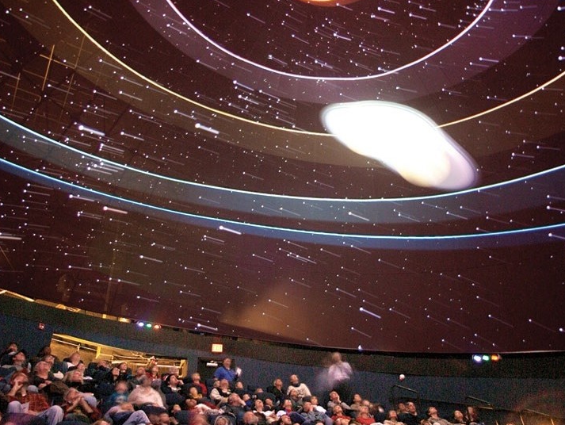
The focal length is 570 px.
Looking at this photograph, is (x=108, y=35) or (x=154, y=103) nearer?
(x=108, y=35)

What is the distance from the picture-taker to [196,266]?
9.19 meters

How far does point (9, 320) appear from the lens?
11.5 feet

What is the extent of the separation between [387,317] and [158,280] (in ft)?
12.1

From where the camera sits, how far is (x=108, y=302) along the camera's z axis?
7777mm

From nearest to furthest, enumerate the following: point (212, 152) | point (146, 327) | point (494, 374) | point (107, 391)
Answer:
point (107, 391) → point (146, 327) → point (494, 374) → point (212, 152)

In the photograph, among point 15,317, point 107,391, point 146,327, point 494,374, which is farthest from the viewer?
point 494,374

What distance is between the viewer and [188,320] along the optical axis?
8412 mm

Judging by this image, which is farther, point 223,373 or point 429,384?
point 429,384

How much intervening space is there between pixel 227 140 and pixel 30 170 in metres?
3.22

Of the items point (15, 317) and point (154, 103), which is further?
point (154, 103)

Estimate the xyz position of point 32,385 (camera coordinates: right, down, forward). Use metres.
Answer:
(-1.77, 1.23, 4.02)

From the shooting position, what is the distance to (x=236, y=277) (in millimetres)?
9176

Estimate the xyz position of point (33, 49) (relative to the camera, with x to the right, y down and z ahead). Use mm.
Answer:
(-2716, -1777, 6223)

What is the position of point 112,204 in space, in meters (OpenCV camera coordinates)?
(-2.69, -0.12, 9.00)

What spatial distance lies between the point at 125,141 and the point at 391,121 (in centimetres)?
403

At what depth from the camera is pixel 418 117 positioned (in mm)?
8133

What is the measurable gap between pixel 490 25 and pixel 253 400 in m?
4.71

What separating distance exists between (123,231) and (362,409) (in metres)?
4.57

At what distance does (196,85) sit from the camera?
25.4 feet

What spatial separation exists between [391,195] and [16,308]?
6878 millimetres

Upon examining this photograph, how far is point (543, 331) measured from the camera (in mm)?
7779

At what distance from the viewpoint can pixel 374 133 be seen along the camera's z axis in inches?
344
